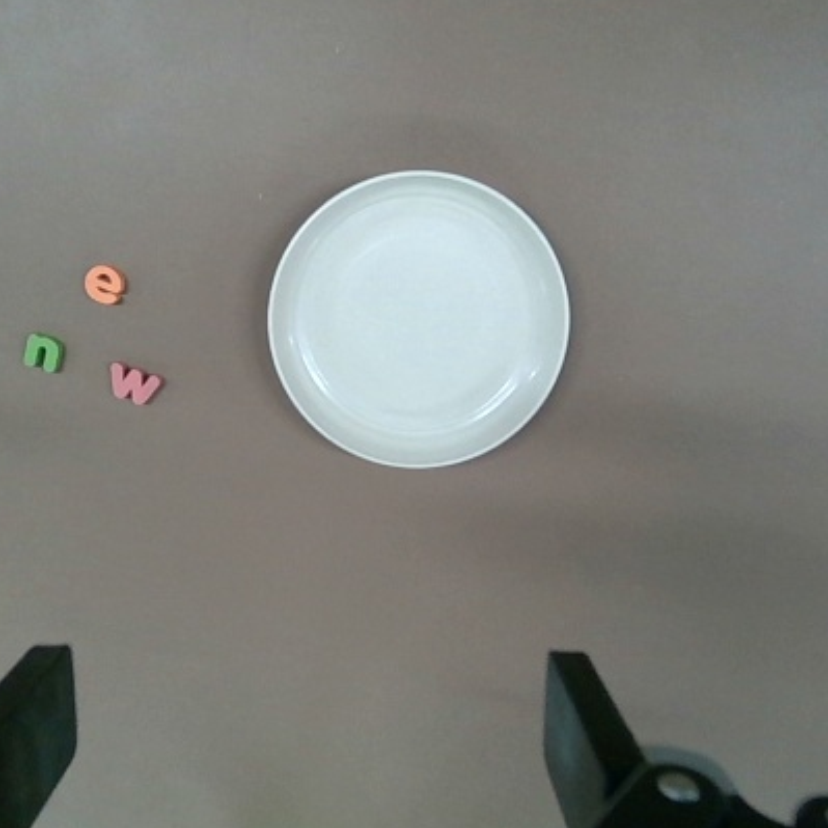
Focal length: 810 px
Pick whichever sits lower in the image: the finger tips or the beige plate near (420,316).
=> The finger tips.
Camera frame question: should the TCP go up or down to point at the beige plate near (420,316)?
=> Up.
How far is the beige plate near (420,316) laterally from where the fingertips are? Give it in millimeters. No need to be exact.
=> Right 48 millimeters.
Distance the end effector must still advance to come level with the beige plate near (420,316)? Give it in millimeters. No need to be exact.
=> Roughly 393 millimeters.
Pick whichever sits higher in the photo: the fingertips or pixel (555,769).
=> The fingertips.
